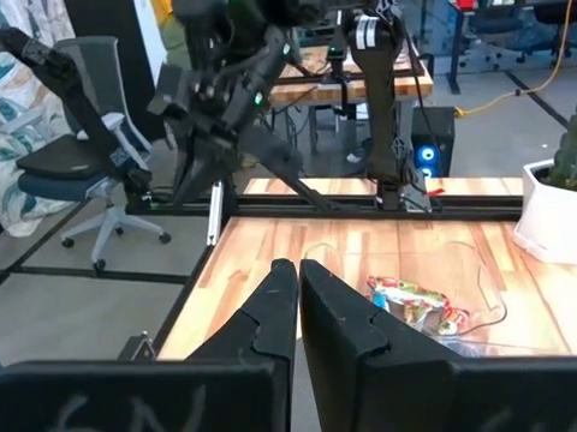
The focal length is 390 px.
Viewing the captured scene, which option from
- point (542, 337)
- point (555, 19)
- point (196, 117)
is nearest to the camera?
point (196, 117)

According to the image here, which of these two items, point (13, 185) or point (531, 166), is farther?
point (13, 185)

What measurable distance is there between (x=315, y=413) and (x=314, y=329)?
18.93 inches

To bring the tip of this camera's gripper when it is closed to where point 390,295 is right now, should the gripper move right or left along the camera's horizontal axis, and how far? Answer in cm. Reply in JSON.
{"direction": "right", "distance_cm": 15.4}

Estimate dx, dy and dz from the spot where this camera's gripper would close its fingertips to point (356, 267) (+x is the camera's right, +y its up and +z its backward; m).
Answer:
(0.121, -0.078, -0.632)

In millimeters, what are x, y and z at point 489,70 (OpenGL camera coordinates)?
(2273, 1655, -4510)

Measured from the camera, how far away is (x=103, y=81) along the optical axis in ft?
6.517

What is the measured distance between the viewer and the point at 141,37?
9.847ft

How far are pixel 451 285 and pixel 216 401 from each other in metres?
0.715

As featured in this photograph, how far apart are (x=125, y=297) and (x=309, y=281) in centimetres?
204.5

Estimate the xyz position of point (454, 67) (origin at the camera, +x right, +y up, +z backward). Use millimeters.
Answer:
(1786, 1599, -4273)

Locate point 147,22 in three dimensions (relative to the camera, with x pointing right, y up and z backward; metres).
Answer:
(-1.141, 1.568, -3.066)

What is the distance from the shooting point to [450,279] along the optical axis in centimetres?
69.4

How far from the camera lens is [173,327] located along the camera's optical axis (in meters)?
0.652

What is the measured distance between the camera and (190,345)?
2.024 ft

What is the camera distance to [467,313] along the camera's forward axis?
62.1cm

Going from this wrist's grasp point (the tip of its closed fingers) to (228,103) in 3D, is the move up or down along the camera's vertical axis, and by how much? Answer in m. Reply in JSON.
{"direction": "up", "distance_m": 0.129}

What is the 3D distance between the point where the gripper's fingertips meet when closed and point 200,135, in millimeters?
322

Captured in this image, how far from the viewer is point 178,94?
1.285 ft

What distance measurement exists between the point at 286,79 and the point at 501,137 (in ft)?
6.525

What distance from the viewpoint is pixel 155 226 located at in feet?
7.569

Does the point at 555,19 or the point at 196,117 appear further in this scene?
the point at 555,19

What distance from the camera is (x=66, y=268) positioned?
85.24 inches

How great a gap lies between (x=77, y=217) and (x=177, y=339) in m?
2.378

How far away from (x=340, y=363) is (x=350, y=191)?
2.953ft

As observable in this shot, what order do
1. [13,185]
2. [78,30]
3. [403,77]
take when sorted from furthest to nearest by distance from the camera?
[78,30] → [13,185] → [403,77]
